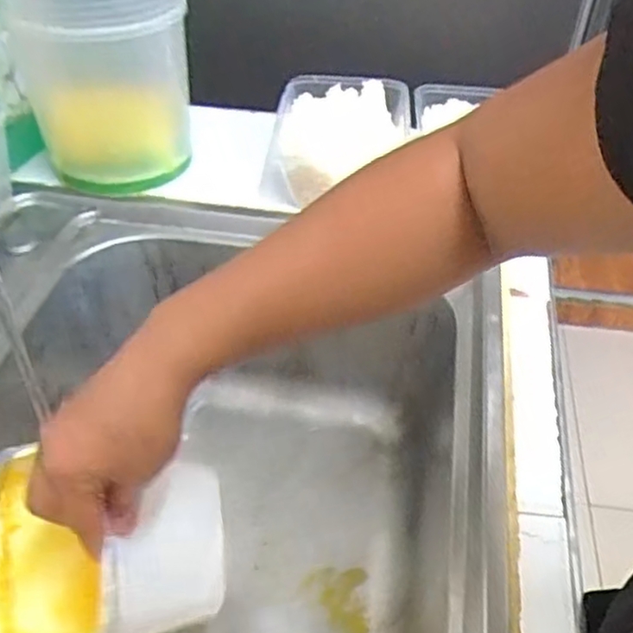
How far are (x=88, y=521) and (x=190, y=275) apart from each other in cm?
29.8

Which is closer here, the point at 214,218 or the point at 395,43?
the point at 214,218

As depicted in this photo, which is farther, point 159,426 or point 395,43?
point 395,43

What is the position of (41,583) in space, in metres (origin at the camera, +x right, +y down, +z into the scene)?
(-0.187, 0.182, 0.458)

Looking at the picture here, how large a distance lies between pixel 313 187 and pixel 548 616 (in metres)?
0.383

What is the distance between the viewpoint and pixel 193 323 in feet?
1.128

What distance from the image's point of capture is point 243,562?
0.562m

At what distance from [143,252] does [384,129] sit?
267 mm

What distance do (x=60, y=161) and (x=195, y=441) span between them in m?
0.275

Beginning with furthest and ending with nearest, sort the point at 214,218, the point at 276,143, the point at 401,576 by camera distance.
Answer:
the point at 276,143
the point at 214,218
the point at 401,576

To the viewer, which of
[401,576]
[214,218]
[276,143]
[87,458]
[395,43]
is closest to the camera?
[87,458]

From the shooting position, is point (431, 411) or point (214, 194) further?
point (214, 194)

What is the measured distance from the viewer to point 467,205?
1.122ft

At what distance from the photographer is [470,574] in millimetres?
369

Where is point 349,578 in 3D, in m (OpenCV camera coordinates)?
(0.027, 0.216, 0.546)

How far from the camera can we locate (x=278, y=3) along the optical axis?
698 mm

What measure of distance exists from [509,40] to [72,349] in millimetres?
556

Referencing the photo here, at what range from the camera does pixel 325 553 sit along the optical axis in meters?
0.572

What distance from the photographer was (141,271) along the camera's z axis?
61.8 centimetres

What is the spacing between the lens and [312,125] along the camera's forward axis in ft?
2.220

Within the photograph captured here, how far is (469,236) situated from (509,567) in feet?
0.591

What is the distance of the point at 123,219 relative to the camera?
61.4 centimetres

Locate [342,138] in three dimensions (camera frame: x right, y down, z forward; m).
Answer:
(0.026, -0.170, 0.686)
